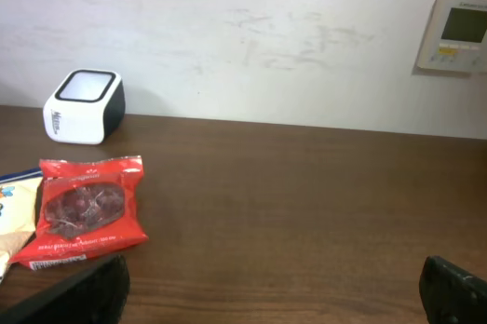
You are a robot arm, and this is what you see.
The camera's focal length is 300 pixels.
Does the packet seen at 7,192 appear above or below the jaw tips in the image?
The packet seen at 7,192 appears above the jaw tips in the image.
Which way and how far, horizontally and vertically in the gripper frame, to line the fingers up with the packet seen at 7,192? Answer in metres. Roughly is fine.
To center the packet seen at 7,192 on the tool axis, the gripper moves 0.28 metres left and 0.09 metres down.
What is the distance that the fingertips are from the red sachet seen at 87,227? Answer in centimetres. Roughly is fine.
About 27 centimetres straight-line.
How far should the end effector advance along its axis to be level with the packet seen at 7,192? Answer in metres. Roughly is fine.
Estimated 0.19 metres.
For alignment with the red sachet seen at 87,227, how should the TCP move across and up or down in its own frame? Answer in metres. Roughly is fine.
The gripper should go 0.18 metres left and 0.11 metres down.
